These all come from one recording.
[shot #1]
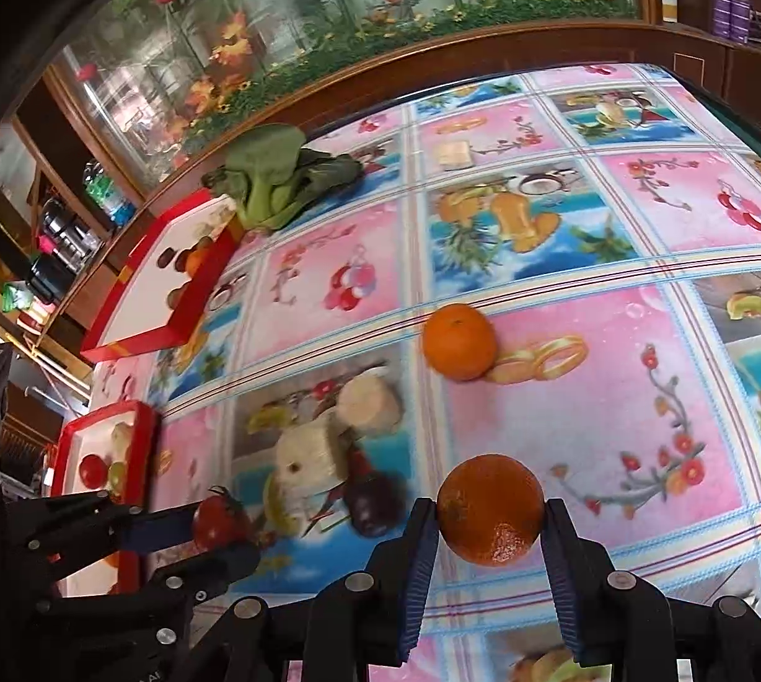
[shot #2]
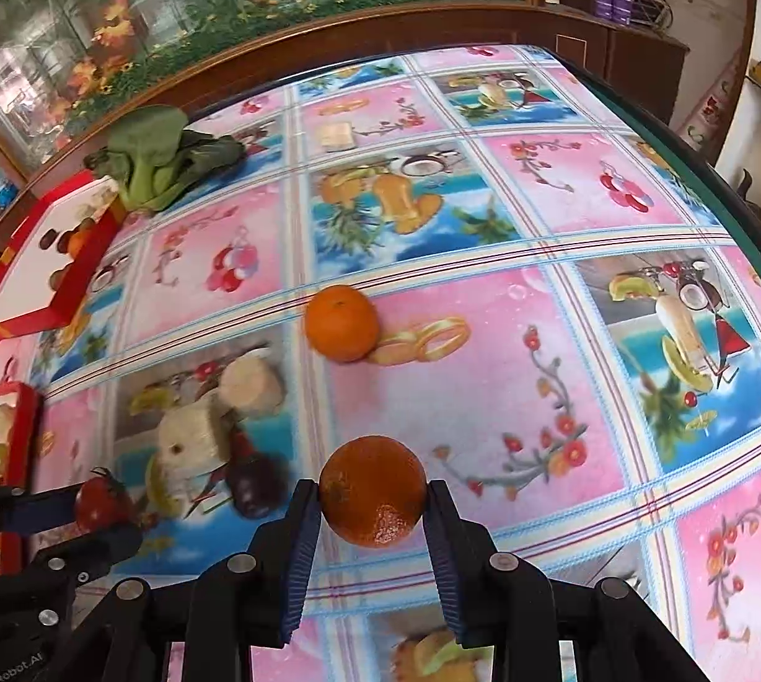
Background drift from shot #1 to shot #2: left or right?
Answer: left
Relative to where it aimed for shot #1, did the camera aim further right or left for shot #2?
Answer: right
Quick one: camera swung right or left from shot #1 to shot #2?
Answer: right
